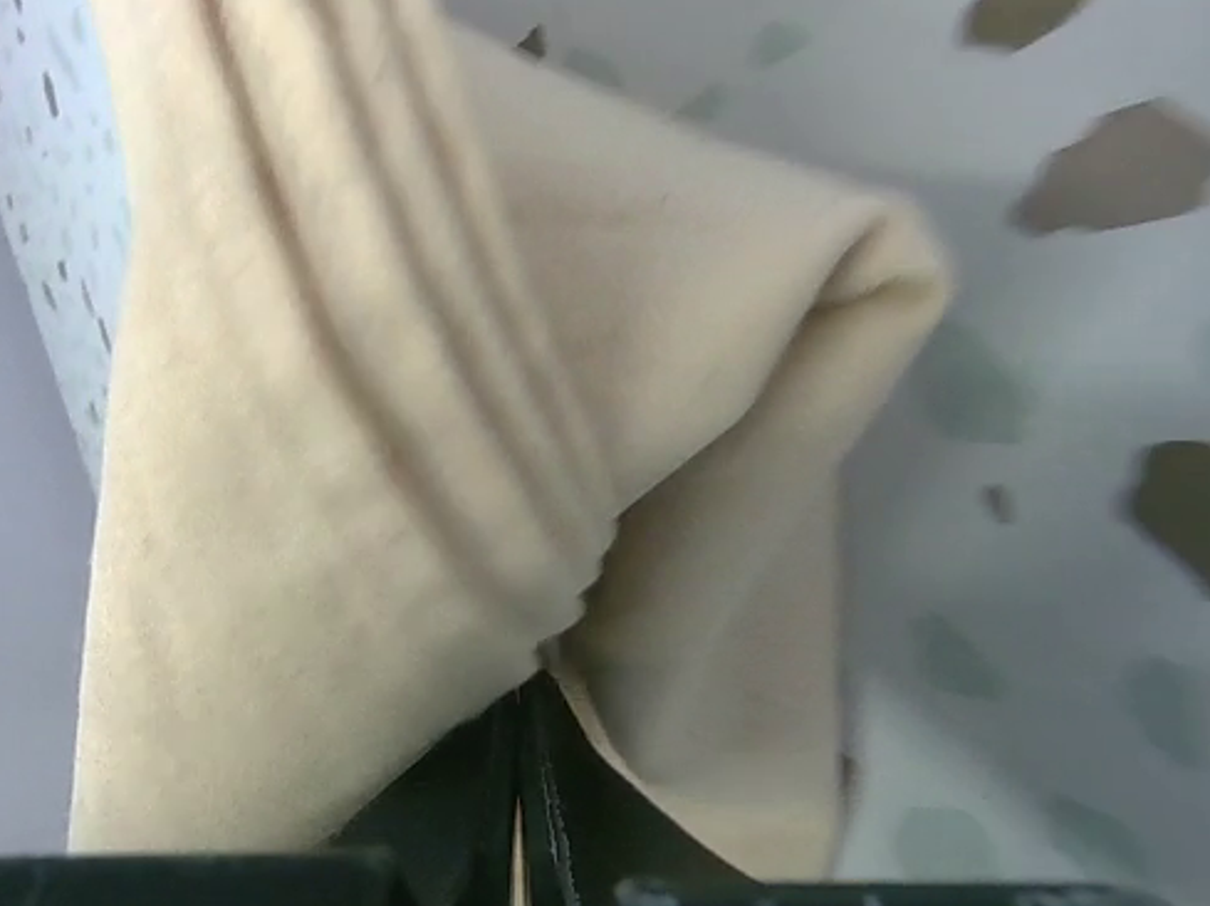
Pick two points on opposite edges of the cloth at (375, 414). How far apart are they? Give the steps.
True size ≈ 9.9 cm
Endpoints: (111, 404), (857, 433)
Size in the image = √((857 − 111)² + (433 − 404)²) = 747 px
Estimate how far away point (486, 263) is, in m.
0.122
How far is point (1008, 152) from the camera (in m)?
0.107
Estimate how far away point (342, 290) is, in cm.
11.7
